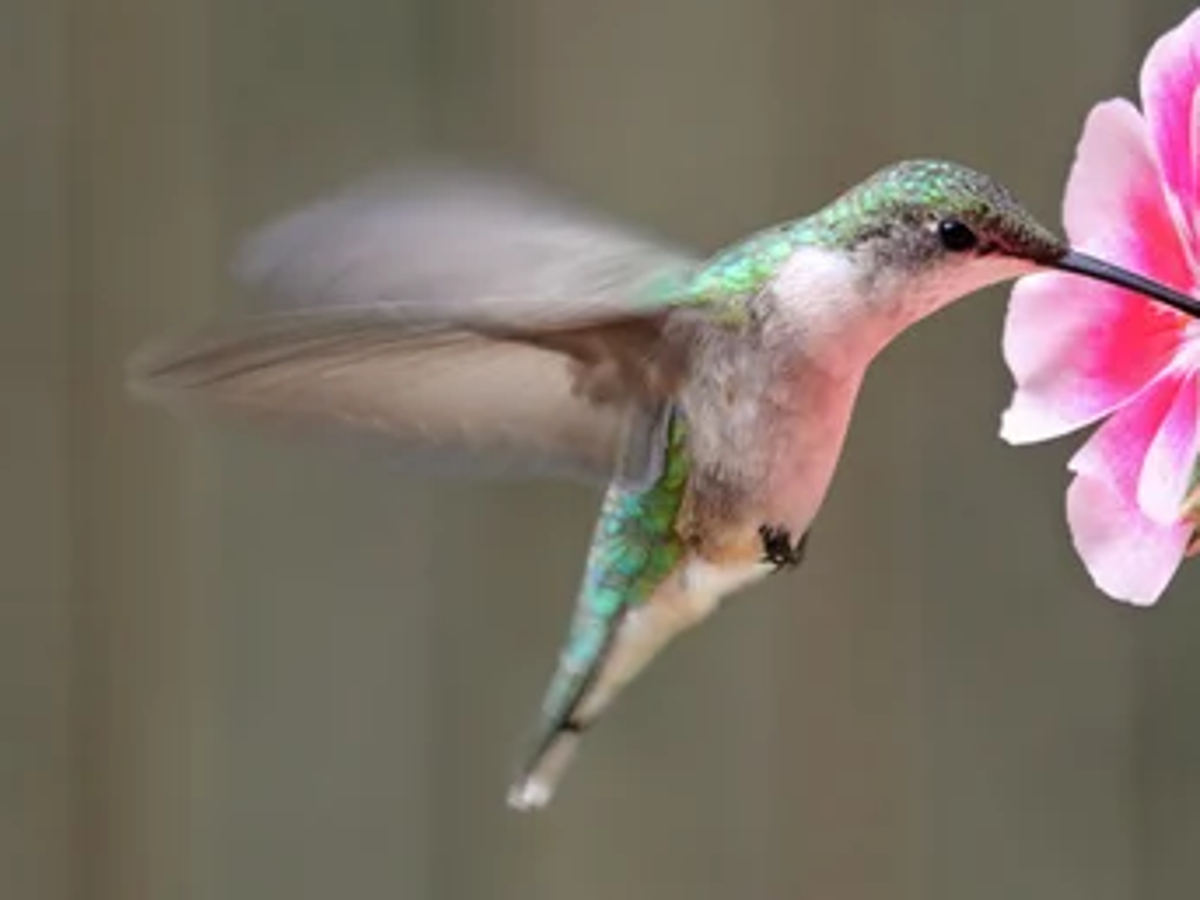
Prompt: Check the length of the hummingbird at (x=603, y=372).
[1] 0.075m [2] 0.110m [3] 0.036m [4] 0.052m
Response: [2] 0.110m

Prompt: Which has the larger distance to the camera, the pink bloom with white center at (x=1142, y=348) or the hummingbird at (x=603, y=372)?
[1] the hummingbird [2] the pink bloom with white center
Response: [1] the hummingbird

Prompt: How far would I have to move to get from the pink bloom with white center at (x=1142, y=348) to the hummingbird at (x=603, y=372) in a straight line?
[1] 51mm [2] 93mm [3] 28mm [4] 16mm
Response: [2] 93mm

